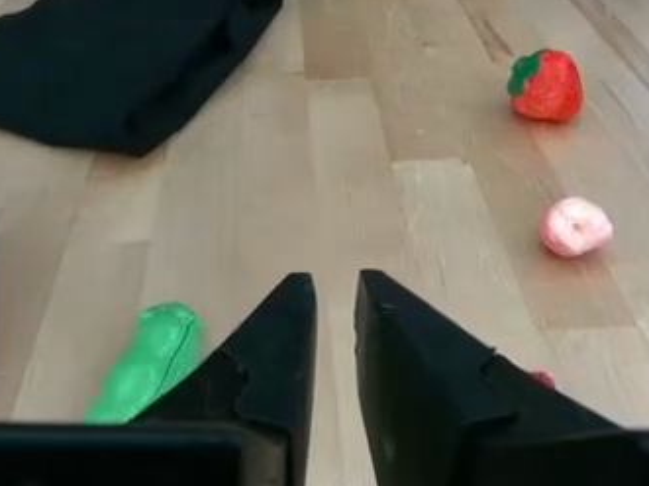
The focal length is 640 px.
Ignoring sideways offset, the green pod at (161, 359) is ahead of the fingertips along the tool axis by 4.8 in.
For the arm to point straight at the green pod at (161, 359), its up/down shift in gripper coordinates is 3.8 in down.
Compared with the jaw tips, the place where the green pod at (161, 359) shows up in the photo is lower.
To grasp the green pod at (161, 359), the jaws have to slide left.
